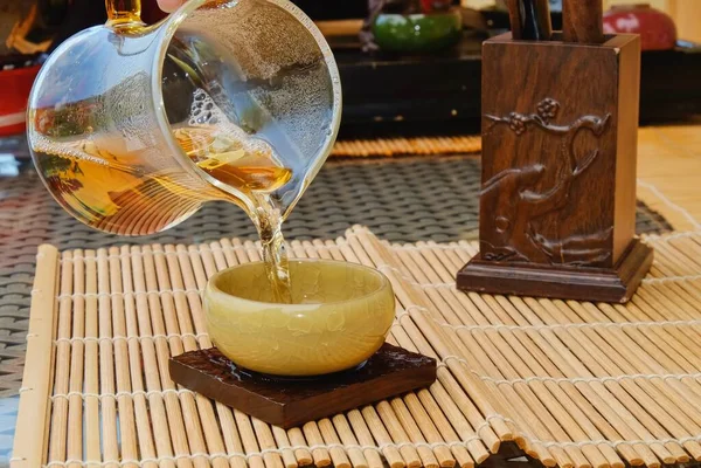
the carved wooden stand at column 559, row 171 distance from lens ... 799 mm
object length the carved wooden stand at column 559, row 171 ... 113 mm
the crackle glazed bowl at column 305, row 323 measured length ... 68 mm
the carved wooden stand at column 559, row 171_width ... 67 mm
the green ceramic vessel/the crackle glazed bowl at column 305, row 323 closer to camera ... The crackle glazed bowl
